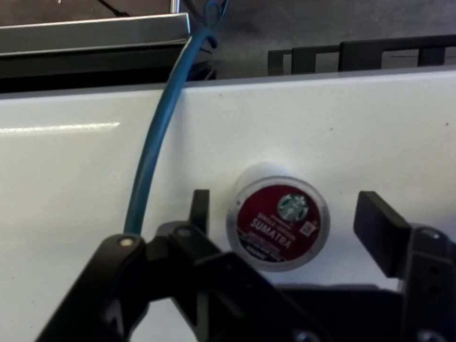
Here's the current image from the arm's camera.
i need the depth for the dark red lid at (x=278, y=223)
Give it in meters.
0.164 m.
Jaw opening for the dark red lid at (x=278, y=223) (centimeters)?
Probably around 4.9 cm.
